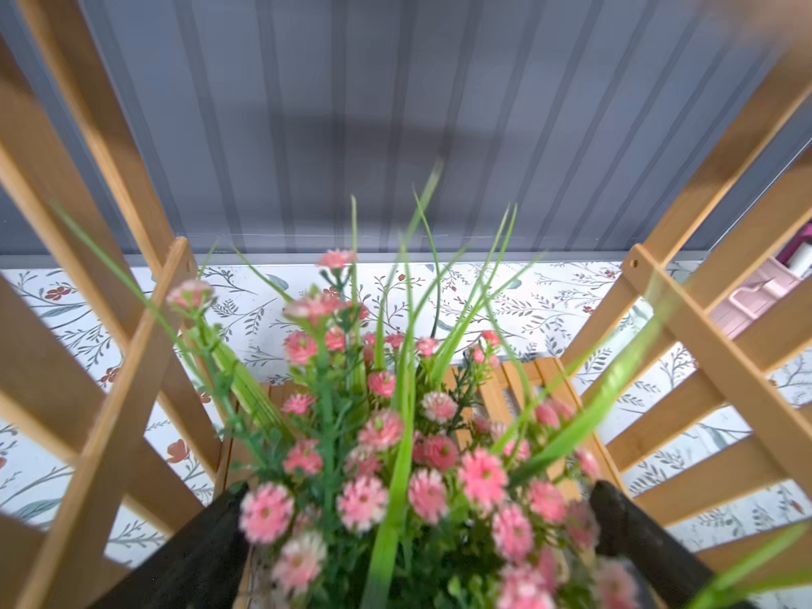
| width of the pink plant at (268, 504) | 1.2 centimetres |
